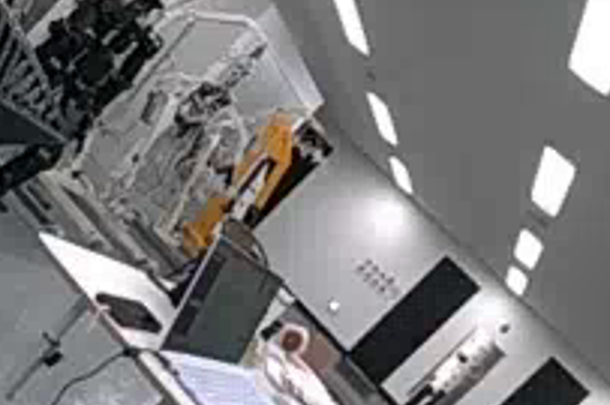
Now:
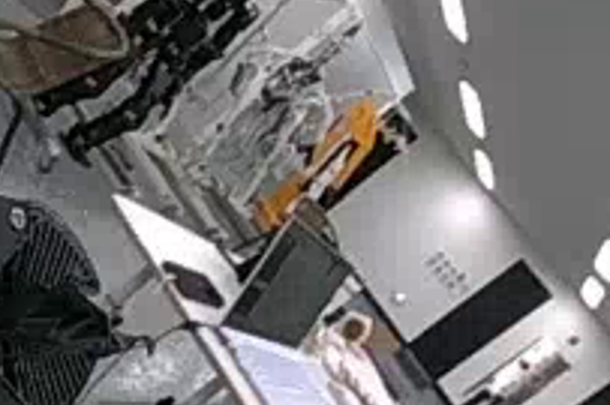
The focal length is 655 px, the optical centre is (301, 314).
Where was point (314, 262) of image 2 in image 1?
[245, 278]
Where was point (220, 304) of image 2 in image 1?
[158, 329]
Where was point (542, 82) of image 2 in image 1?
[443, 86]
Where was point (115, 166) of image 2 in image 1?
[33, 207]
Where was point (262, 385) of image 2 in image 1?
[209, 403]
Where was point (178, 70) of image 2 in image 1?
[88, 105]
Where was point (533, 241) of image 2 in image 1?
[455, 238]
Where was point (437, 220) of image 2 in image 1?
[361, 228]
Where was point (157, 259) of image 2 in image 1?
[90, 291]
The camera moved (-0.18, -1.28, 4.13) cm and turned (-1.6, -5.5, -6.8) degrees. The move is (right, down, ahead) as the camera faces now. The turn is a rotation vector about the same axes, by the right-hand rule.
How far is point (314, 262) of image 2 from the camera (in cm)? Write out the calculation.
Same point in image 1: (245, 278)
Lens distortion: small
Corrected for the turn = (245, 278) rotated by (1.6, 5.5, 6.8) degrees = (314, 257)
Parallax in y = 257 - 262 = -5 px, too small to triangulate
Depth ≈ 127.0 cm
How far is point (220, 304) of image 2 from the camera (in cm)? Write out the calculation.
Same point in image 1: (158, 329)
Lens distortion: small
Corrected for the turn = (158, 329) rotated by (1.6, 5.5, 6.8) degrees = (223, 298)
Parallax in y = 298 - 304 = -6 px, too small to triangulate
Depth ≈ 123.7 cm
